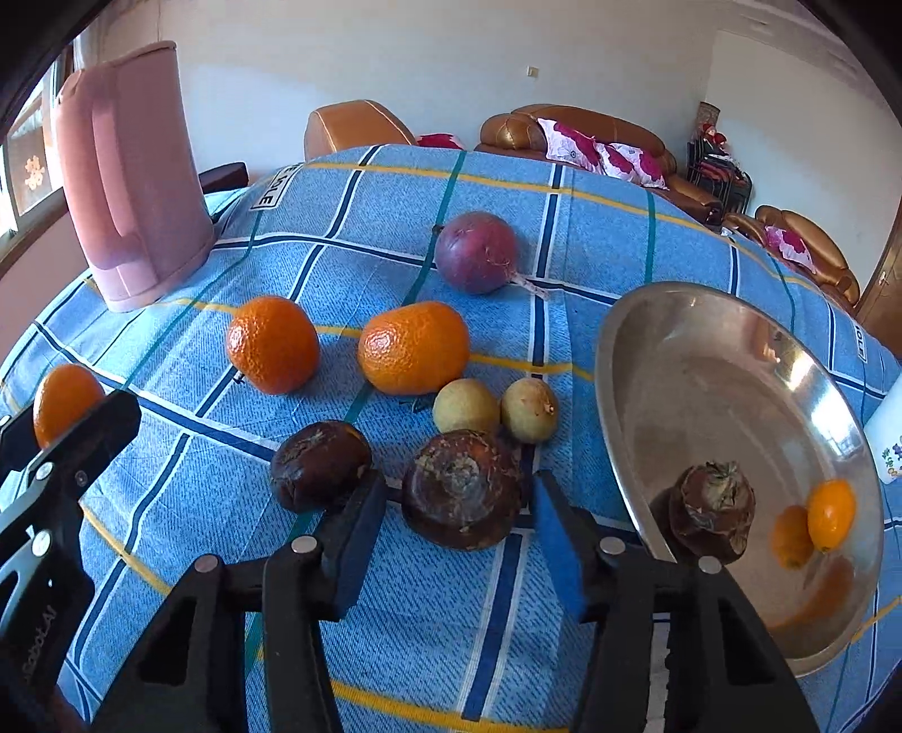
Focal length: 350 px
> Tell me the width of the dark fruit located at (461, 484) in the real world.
It measures about 38 mm.
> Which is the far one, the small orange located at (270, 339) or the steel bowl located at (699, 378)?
Farther: the steel bowl
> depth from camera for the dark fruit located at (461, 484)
Around 105 mm.
